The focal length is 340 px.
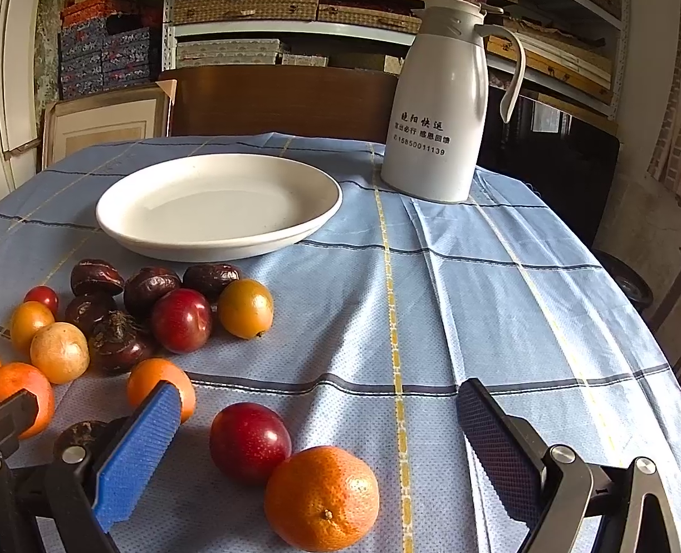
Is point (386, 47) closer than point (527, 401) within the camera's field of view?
No

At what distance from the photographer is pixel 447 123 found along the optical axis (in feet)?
1.318

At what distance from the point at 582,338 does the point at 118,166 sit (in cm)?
67.6

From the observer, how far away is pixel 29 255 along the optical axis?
0.253 meters

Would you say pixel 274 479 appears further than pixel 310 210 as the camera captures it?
No

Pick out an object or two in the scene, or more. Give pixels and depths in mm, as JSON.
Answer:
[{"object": "orange", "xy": [322, 498], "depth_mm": 107}, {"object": "white thermos jug", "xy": [446, 99], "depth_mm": 390}, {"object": "red plum", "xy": [249, 443], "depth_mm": 128}, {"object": "cloth", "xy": [513, 308], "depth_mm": 279}, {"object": "empty white plate", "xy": [217, 205], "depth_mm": 363}]

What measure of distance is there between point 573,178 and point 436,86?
1.186 metres

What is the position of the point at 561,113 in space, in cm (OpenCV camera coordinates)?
(90.4, -66.3, 106.1)

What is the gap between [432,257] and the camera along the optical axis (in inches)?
12.92

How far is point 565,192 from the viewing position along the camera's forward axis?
3.952ft

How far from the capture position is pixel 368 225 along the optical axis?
37.1 centimetres

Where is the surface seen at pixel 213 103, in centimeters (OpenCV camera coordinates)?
(-45.3, -63.8, 107.6)

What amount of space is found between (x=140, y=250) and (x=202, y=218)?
102mm

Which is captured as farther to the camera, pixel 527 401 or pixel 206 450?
pixel 527 401

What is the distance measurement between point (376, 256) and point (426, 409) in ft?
0.535

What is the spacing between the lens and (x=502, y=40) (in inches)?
36.48

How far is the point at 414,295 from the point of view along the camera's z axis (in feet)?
0.912

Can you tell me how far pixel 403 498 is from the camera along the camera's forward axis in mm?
141
